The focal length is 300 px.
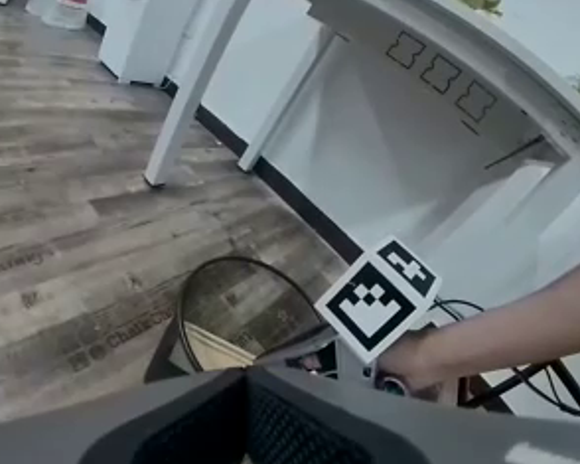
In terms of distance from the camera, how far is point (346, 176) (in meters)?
1.154

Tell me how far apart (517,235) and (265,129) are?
3.321 feet

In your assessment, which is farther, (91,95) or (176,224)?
(91,95)

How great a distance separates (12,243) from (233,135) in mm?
1056

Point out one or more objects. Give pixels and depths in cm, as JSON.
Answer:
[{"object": "trash bin", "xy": [223, 309], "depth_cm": 69.8}]

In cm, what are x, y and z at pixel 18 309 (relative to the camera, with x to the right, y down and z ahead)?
(-48.2, 14.5, 39.9)

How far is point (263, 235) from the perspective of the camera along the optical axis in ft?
3.349

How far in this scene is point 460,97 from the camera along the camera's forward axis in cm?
61.1

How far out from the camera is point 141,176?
0.858 metres

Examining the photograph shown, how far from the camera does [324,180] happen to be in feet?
3.942

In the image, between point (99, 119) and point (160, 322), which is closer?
point (160, 322)

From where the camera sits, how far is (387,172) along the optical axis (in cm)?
107.7

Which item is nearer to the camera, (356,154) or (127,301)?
(127,301)

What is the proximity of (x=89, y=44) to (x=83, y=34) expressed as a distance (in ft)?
0.789

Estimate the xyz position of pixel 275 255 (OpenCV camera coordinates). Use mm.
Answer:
(-48, 78, 976)

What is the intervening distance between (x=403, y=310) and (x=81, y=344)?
20.64 inches

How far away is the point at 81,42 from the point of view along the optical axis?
4.557 feet

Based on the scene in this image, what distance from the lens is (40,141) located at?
2.272ft
